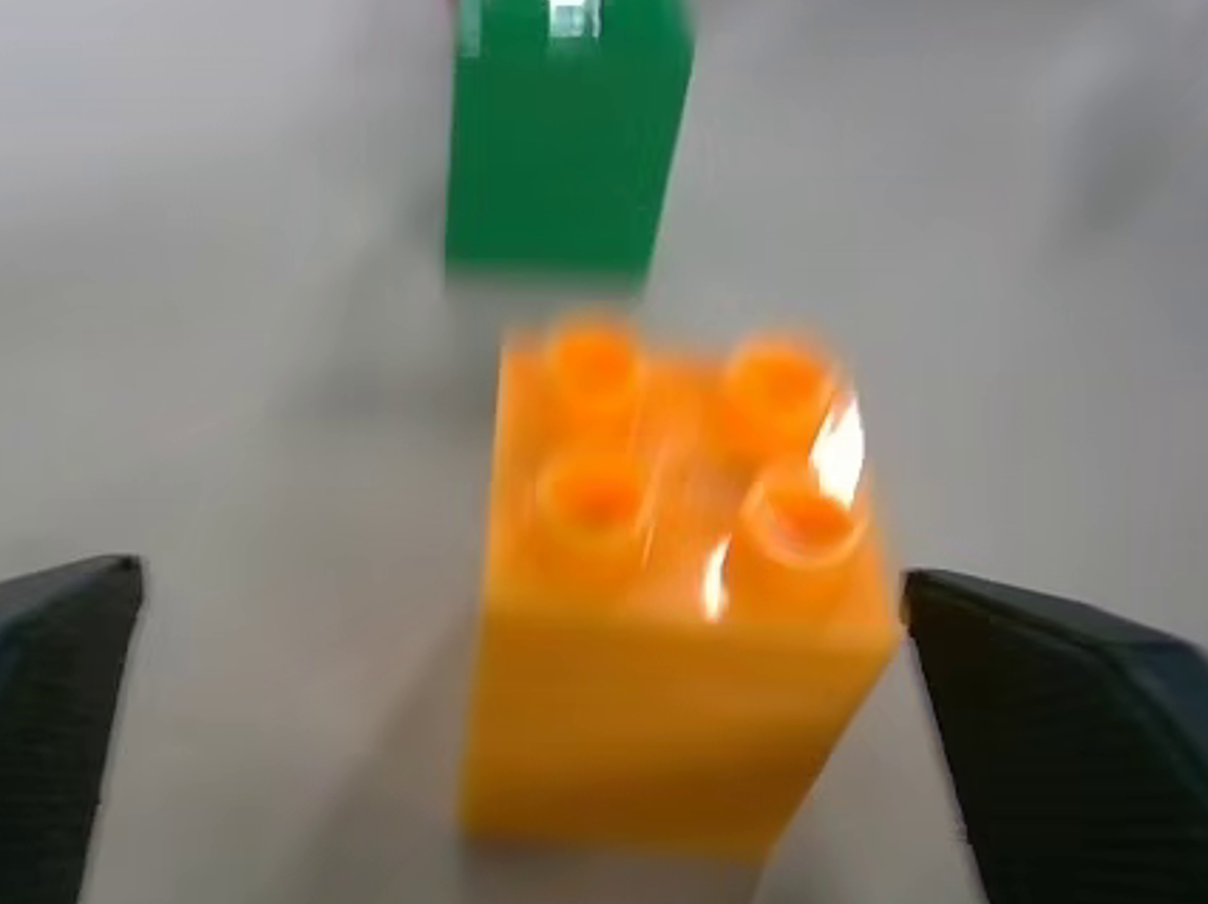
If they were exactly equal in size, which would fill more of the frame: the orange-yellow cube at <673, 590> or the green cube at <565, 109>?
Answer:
The orange-yellow cube.
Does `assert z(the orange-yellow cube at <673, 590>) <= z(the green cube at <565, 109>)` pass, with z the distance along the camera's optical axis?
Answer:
Yes.
